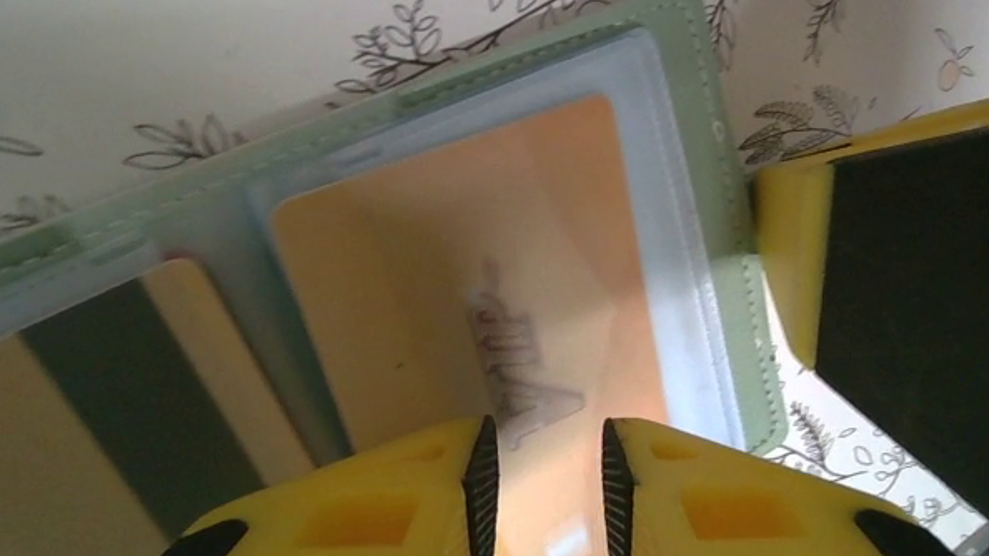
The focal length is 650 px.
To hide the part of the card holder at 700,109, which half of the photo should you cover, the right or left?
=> right
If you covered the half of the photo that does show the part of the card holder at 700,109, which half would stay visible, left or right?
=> left
